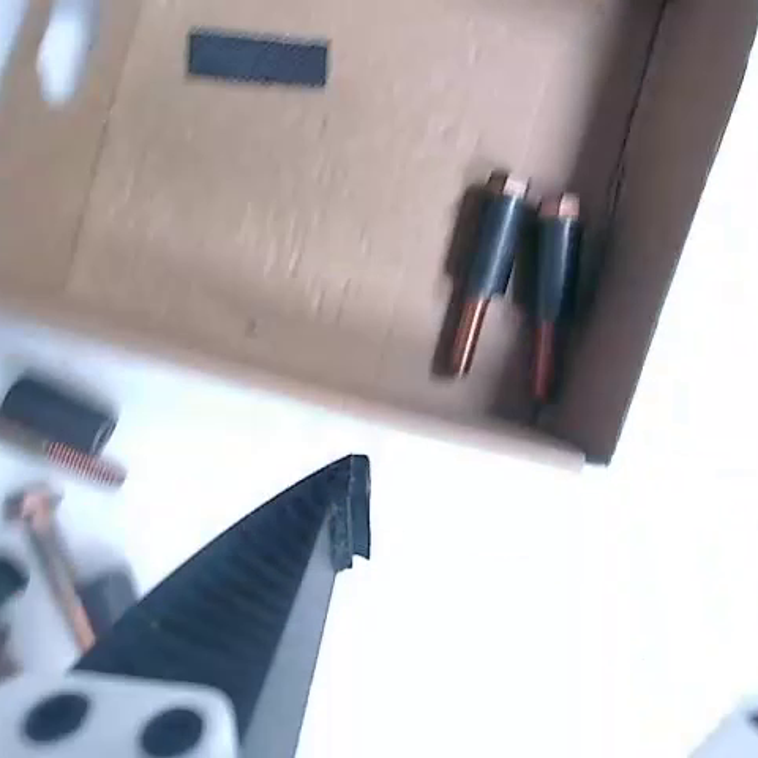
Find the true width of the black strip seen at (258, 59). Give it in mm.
roughly 17 millimetres

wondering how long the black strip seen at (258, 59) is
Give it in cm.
roughly 4.9 centimetres

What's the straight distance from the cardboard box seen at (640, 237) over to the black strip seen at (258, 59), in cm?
roughly 14.7 centimetres

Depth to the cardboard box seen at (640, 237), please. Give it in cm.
roughly 23.5 centimetres

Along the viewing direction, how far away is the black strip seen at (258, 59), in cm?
roughly 25.2 centimetres

